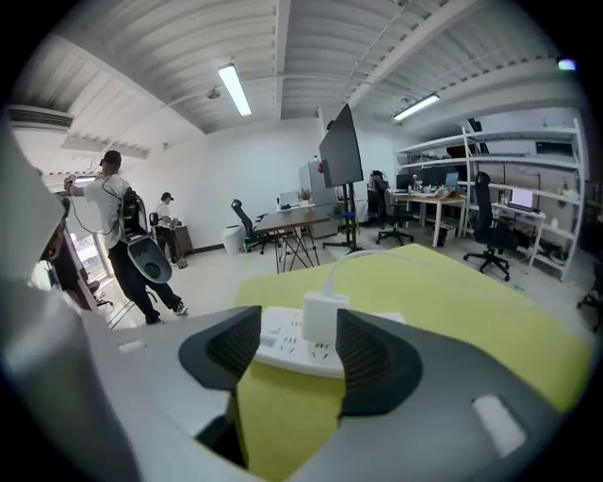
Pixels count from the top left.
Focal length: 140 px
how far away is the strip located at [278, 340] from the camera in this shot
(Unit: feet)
~0.5 ft
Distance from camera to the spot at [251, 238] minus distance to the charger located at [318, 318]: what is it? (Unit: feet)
~8.7 ft
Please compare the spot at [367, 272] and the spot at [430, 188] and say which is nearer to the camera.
the spot at [367, 272]
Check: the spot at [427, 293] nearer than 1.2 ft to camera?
yes
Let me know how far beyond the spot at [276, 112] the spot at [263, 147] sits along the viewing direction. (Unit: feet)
~1.5 ft
